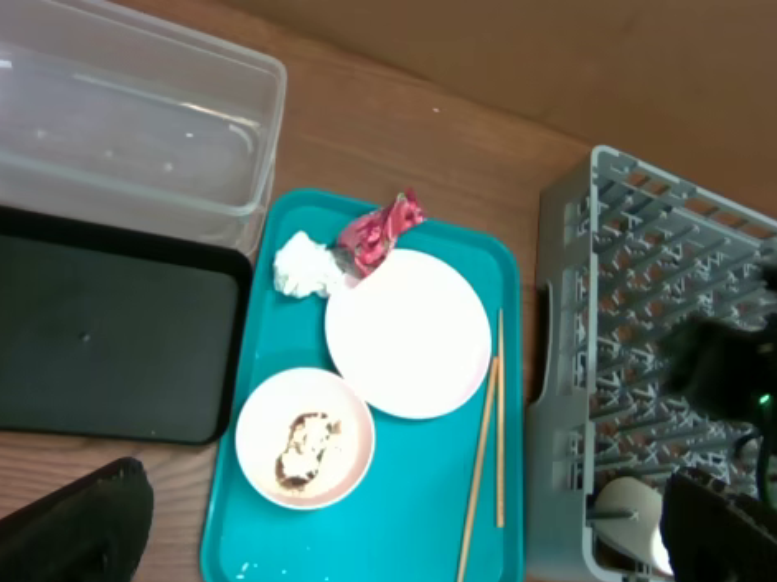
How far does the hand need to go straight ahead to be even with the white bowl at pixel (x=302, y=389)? 33.3 cm
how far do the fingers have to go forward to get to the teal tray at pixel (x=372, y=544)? 27.2 cm
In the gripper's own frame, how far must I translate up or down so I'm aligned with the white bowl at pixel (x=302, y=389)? Down 21.9 cm
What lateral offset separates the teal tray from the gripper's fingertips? Left 3.4 cm
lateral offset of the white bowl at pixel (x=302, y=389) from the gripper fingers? Left 9.8 cm
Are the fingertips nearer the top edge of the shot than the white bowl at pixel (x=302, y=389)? No
